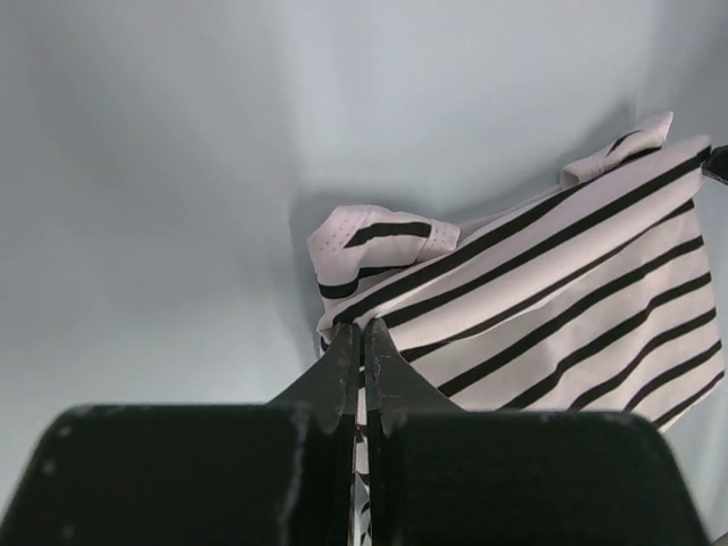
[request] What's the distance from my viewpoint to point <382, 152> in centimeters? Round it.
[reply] roughly 16 cm
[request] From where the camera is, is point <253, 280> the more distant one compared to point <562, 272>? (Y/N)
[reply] N
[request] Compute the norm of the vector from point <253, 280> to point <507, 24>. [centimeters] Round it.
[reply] roughly 13 cm
